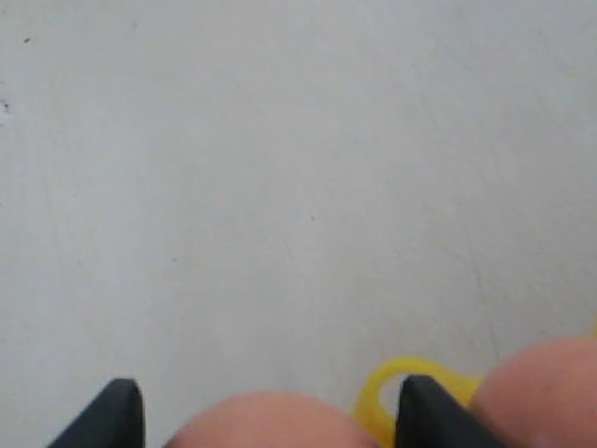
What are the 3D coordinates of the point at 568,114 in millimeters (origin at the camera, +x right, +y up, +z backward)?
(79, 32, -211)

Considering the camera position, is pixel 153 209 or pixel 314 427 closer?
pixel 314 427

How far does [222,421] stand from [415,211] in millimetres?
119

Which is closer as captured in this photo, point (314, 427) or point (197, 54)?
point (314, 427)

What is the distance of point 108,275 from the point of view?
0.734 feet

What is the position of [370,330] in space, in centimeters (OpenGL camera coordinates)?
(1.9, -2.8, -19.0)

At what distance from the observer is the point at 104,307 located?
0.217 m

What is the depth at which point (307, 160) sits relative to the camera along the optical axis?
228 millimetres

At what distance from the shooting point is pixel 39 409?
20.4cm

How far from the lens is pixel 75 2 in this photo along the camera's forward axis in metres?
0.310

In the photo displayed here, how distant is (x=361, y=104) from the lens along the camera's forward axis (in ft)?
0.770

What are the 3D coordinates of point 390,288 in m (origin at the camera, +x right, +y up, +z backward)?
(0.025, -0.018, -0.195)

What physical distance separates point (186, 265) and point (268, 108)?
64mm

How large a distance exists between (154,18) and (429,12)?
112 millimetres

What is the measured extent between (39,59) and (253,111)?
0.355ft

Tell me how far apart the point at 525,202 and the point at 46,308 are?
0.486 feet

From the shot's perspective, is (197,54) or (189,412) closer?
(189,412)

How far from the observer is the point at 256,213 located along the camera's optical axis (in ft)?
0.726

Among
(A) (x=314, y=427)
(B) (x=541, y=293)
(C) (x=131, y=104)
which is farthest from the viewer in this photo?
(C) (x=131, y=104)

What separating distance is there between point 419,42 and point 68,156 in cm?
13.1

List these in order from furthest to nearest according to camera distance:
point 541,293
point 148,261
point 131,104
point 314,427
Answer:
point 131,104
point 148,261
point 541,293
point 314,427

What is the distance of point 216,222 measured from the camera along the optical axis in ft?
0.734

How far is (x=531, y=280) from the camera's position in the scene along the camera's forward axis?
0.611 feet
